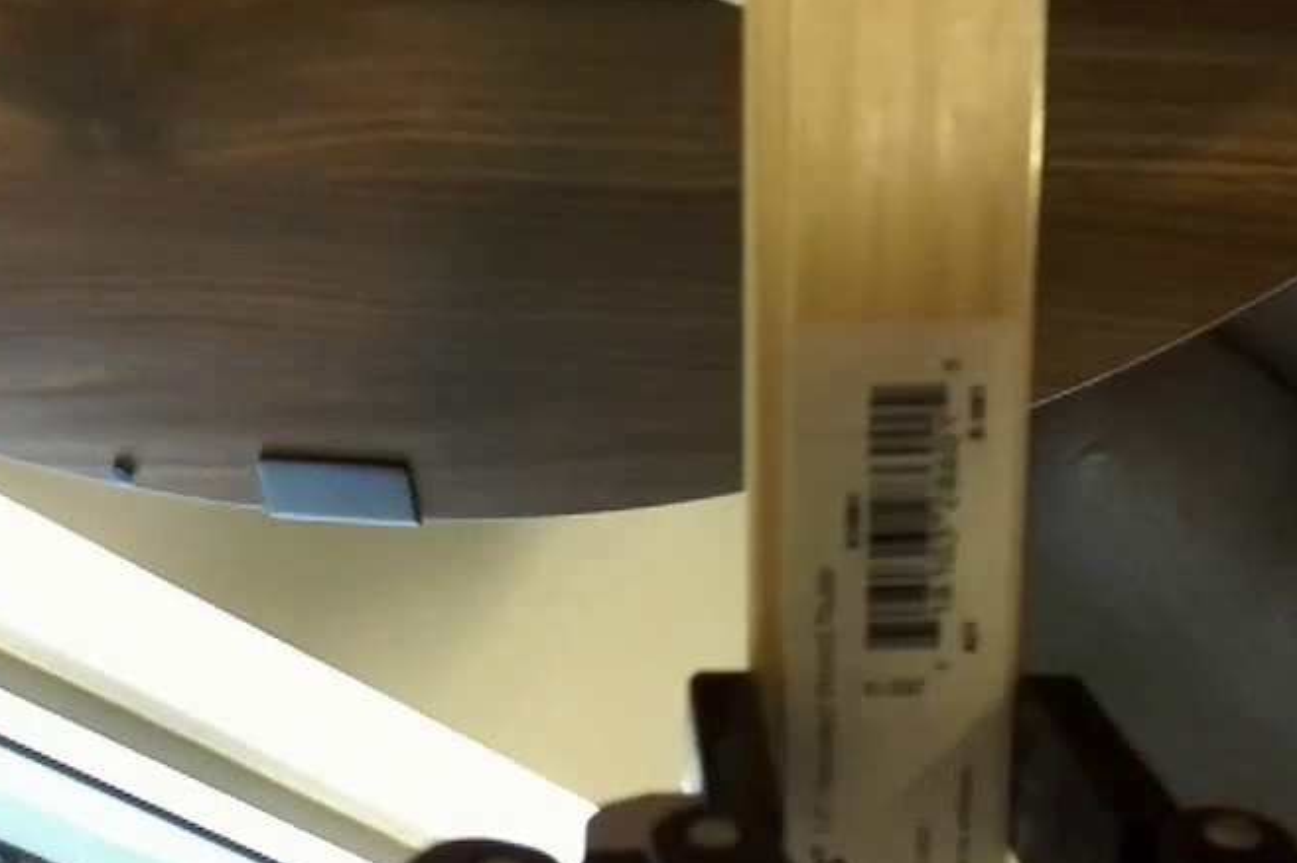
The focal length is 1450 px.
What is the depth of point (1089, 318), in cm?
38.7
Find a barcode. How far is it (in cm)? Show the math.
Location: (911, 406)
Opposite edges: (904, 649), (907, 385)
Size in the image = sqrt((907 - 904)**2 + (649 - 385)**2) = 264 px
Actual size ~ 2.9 cm
Depth = focal length * actual size / size in the image = 1450 * 2.9 / 264 = 15.9 cm
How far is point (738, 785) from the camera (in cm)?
13.7
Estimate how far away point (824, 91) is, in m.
0.147
